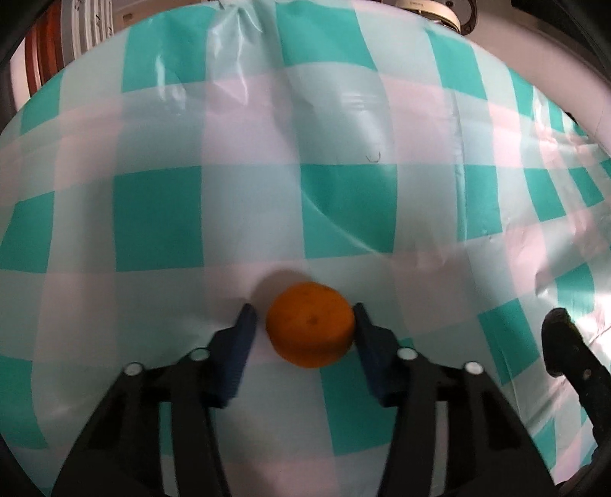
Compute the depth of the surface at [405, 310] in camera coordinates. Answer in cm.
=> Somewhere near 13 centimetres.
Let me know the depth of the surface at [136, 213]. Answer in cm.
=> Looks like 11 centimetres.
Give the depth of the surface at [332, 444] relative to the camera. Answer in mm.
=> I'd estimate 84 millimetres.
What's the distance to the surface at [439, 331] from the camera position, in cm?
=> Looks like 12 centimetres.
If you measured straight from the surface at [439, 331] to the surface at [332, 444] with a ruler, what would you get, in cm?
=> Best guess: 9 centimetres.
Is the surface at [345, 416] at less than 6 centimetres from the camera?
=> No.
